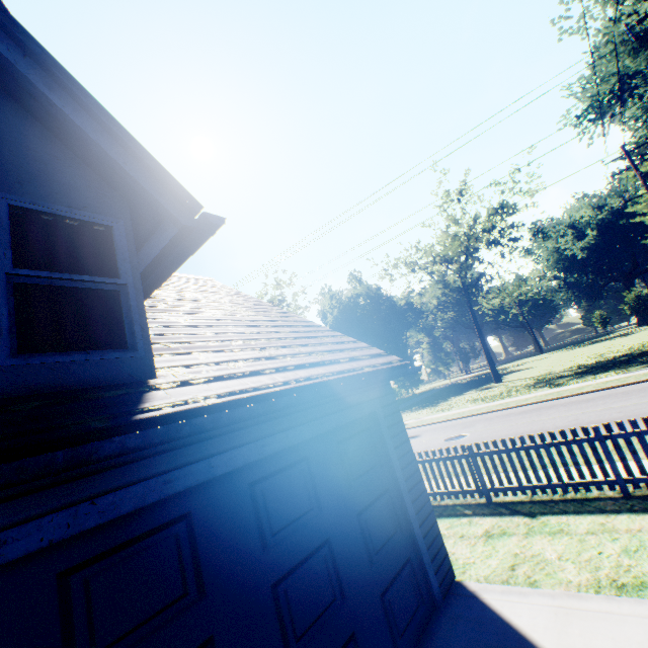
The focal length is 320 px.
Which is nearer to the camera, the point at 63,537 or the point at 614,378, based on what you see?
the point at 63,537

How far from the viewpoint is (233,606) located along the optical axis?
2.70 meters

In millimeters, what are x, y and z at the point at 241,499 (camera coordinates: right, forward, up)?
(-788, 3094, -1677)

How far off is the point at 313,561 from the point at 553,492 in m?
6.06

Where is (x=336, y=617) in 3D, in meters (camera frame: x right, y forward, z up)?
(0.13, 3.39, -3.07)

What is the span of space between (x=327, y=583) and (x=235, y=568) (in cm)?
121

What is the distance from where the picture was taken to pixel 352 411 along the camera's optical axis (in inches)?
189

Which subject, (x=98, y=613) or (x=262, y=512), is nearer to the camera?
(x=98, y=613)

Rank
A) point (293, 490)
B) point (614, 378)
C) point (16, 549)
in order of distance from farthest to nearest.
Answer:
1. point (614, 378)
2. point (293, 490)
3. point (16, 549)

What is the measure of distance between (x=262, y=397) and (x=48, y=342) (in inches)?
74.3

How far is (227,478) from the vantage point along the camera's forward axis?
10.1 ft

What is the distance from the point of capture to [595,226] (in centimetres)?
5747

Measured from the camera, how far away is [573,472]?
7461mm

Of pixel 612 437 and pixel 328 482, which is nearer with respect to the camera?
pixel 328 482

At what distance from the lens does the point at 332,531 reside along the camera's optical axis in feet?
12.3

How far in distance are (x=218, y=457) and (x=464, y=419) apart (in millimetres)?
19019

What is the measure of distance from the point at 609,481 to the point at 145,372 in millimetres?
8243

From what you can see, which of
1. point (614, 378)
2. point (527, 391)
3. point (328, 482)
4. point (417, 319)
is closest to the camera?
point (328, 482)

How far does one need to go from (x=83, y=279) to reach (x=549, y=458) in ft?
28.2

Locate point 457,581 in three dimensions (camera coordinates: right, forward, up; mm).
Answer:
(2084, 5070, -4032)

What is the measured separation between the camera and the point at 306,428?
3.98 meters

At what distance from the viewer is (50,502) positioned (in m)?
2.09

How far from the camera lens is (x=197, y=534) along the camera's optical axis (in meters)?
2.71
